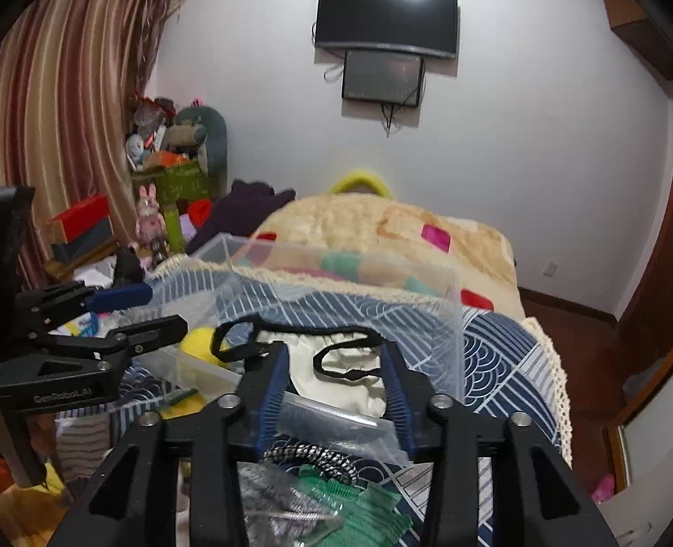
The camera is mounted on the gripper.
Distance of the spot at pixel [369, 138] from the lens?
1.36 m.

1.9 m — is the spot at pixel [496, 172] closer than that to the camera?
Yes.

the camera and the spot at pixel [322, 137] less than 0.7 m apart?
No.

